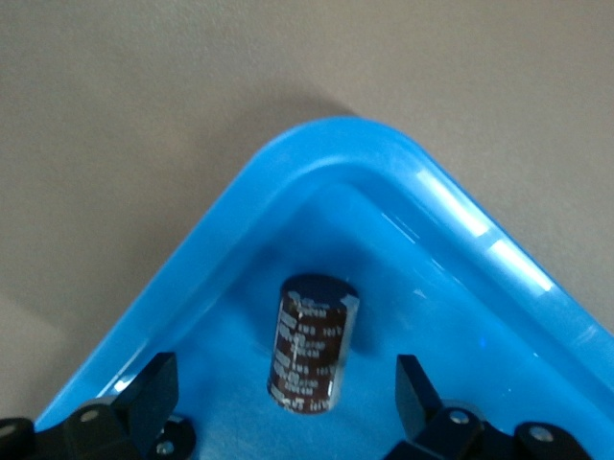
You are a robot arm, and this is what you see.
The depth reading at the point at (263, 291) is 6 inches.
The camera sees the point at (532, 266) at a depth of 5 inches.
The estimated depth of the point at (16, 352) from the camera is 7 inches.
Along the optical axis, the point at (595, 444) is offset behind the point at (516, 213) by 1 inch.
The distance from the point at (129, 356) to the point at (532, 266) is 6 inches.
